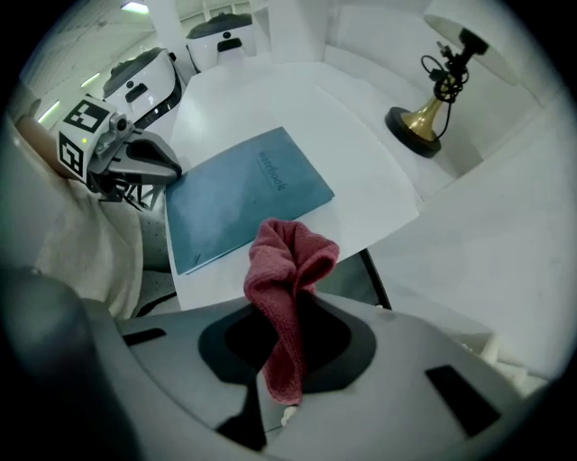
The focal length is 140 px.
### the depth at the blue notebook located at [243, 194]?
17.1 centimetres

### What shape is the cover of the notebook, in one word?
Rectangular

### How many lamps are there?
Just one.

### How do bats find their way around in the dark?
Many bats make high-pitched calls and listen for the echoes.

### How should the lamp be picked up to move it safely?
Hold it by its sturdy stem or base and keep it upright, without pulling on the cord.

